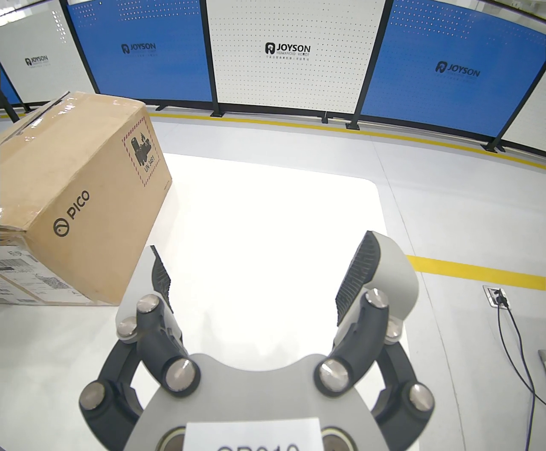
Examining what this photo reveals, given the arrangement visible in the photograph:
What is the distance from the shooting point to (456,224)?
125.7 cm

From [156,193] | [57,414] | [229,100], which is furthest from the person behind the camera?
[229,100]

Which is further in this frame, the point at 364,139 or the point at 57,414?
the point at 364,139

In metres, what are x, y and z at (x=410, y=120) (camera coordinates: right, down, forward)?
(1.551, -1.132, 2.056)

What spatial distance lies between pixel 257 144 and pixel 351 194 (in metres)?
1.60

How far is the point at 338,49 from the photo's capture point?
1.74 metres

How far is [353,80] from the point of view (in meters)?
1.90

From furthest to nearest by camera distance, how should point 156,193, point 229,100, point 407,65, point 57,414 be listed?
point 229,100 > point 407,65 > point 156,193 > point 57,414

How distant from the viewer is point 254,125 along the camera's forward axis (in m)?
2.10

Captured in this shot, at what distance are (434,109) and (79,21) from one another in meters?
3.68

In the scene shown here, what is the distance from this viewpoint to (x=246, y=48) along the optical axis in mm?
1841

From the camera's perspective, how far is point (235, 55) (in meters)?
1.90

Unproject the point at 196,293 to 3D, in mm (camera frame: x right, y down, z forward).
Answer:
(-99, 97, 302)

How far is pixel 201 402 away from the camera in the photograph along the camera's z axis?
5.3cm

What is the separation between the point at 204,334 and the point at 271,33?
2384 millimetres

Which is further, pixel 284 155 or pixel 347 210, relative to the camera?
pixel 284 155

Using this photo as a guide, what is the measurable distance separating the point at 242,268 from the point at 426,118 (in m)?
2.69

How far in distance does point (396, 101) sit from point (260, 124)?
140.5 centimetres

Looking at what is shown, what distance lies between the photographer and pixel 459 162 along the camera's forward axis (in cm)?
174.0

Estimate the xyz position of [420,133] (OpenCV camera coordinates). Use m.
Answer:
(1.653, -0.986, 2.055)

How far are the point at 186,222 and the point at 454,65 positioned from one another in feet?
8.77

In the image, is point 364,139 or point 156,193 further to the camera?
point 364,139

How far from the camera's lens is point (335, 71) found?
6.163 feet
